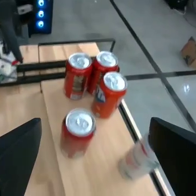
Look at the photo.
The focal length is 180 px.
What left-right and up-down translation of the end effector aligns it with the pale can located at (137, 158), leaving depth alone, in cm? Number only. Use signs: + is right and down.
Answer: (+8.8, +15.7)
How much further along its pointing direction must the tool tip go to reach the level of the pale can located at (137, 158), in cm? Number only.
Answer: 15.7
